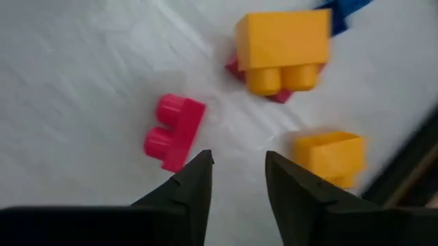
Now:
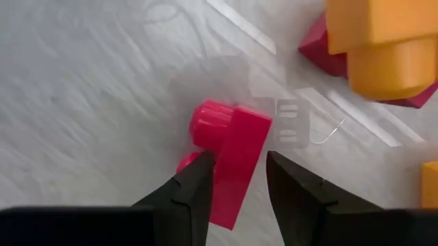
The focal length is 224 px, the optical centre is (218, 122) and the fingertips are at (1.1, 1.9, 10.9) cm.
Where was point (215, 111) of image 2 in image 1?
[173, 100]
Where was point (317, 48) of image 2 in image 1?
[234, 67]
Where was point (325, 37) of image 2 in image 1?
[236, 62]
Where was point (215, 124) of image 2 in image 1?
[173, 108]
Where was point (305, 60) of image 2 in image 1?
[229, 73]
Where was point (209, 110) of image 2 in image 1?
[168, 98]
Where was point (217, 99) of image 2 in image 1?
[173, 93]
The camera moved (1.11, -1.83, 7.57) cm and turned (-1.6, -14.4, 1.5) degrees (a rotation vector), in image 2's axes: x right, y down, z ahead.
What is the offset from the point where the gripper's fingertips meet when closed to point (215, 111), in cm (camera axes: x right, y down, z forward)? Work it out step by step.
In image 1: (173, 100)
Lens distortion: small, but there's too little parallax to triangulate reliably
Depth ≈ 11.9 cm
Right of the camera = (x − centre x) × depth ÷ focal length = (215 − 218) × 11.9 ÷ 224 = -0.2 cm
Down from the camera = (y − centre y) × depth ÷ focal length = (111 − 122) × 11.9 ÷ 224 = -0.6 cm
From the fingertips = (right, down, depth) − fingertips = (-0.2, -0.6, 11.9) − (1.1, 1.9, 10.9) = (-1.3, -2.5, 1.0) cm
Is that point where the fingertips would close? no
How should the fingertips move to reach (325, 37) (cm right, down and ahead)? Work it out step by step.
In image 1: (236, 62)
Lens distortion: small
Without the rotation = (236, 62) rotated by (1.6, 14.4, -1.5) degrees = (294, 51)
Disparity in x = 294 − 325 = -31 px
Pixels from centre = 294 − 218 = 76 px
Depth = (focal length × move right − pixels from centre × move ahead) ÷ disparity = (224 × 1.11 − 76 × 7.57) ÷ (-31) = (248.64 − 575.32) ÷ (-31) = -326.68 ÷ (-31) = 10.5 cm
Right of the camera = (x − centre x) × depth ÷ focal length = (325 − 218) × 10.5 ÷ 224 = 5.0 cm
Down from the camera = (y − centre y) × depth ÷ focal length = (37 − 122) × 10.5 ÷ 224 = -4.0 cm
From the fingertips = (right, down, depth) − fingertips = (5.0, -4.0, 10.5) − (1.1, 1.9, 10.9) = (3.9, -5.9, -0.4) cm
Is that point where the fingertips would close? no
